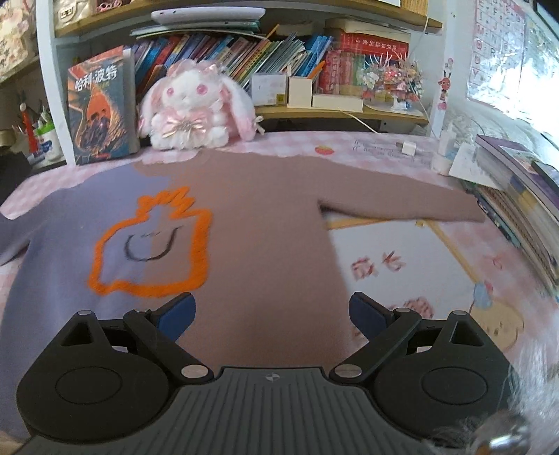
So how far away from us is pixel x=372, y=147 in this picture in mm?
486
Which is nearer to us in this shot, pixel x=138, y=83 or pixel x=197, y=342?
pixel x=197, y=342
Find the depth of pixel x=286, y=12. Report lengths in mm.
491
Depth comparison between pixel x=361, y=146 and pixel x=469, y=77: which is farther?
pixel x=469, y=77
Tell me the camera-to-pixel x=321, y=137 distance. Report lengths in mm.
519
